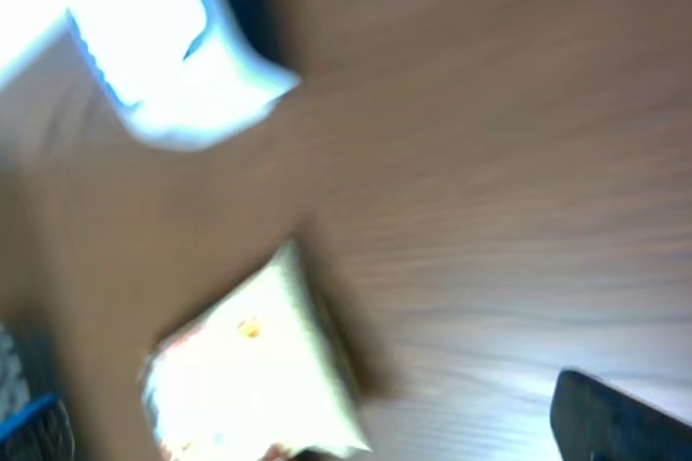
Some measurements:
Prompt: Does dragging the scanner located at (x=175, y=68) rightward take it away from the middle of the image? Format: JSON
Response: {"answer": "no"}

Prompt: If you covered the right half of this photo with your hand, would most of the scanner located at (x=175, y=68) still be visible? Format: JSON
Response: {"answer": "yes"}

